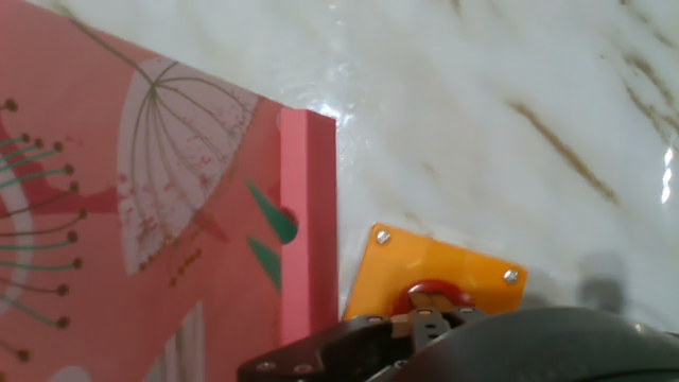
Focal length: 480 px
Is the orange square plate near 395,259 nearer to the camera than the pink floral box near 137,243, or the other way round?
The pink floral box

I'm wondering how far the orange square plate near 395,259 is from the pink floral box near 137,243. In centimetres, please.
11.6 centimeters

